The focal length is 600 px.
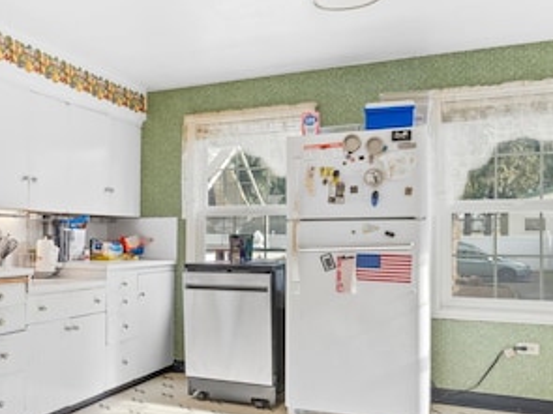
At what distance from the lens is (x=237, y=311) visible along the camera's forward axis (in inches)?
160

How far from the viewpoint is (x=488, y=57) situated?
14.4 feet

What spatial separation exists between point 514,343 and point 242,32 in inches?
104

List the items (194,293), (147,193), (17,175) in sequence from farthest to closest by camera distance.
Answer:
1. (147,193)
2. (194,293)
3. (17,175)

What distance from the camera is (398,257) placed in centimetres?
365

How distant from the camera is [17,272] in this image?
3.04 meters

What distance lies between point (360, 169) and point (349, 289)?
0.71 metres

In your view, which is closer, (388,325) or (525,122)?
(388,325)

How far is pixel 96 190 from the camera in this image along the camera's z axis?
4353 millimetres

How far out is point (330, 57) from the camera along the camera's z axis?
4398 mm

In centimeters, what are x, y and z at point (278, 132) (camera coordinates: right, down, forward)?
(-1, -57, 475)

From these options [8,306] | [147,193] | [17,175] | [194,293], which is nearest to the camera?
[8,306]

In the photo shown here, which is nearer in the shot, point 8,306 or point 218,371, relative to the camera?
point 8,306

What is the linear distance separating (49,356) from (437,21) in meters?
3.00

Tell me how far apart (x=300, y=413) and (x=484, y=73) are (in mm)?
2525

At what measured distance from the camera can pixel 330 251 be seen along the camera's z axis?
12.2 ft

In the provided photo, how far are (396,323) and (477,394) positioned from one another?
106 cm

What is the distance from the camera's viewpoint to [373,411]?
3.64 meters

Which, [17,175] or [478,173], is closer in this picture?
[17,175]

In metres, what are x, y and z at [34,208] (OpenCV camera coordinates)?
(-1.57, 0.01, 3.67)

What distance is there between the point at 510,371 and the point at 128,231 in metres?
2.98

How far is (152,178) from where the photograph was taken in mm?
5016

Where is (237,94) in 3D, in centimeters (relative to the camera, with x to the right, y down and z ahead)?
(-34, -89, 487)
